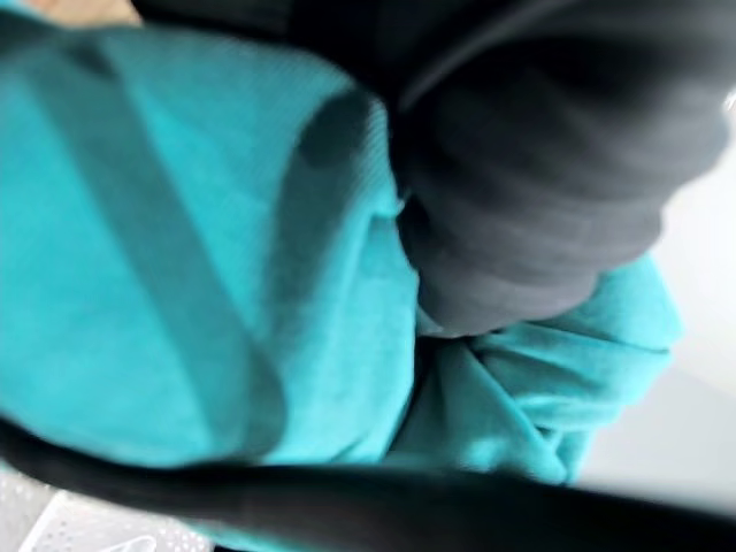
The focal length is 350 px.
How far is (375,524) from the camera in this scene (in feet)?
0.228

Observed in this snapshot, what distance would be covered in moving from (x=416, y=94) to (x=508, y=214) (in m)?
0.030

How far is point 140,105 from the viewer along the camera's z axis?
64 millimetres

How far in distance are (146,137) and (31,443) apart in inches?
3.11

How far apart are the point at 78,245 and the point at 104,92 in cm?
2.8

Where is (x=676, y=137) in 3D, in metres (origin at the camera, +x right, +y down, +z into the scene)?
(0.056, -0.028, 0.065)

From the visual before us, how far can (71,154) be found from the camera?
2.47 inches

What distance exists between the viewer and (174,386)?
3.02 inches

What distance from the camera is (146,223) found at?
0.229 ft

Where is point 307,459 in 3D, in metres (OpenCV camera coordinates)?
(-0.017, 0.043, 0.087)

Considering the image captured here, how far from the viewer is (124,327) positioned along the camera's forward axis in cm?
7.3

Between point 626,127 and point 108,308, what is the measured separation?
0.105 m

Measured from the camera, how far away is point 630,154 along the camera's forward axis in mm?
66

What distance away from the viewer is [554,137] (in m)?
0.066

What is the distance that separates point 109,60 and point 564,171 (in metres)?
0.086

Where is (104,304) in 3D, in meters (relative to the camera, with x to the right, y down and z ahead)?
(-0.055, 0.004, 0.071)

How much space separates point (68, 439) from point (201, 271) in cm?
5.0

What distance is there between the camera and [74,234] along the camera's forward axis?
0.066 meters
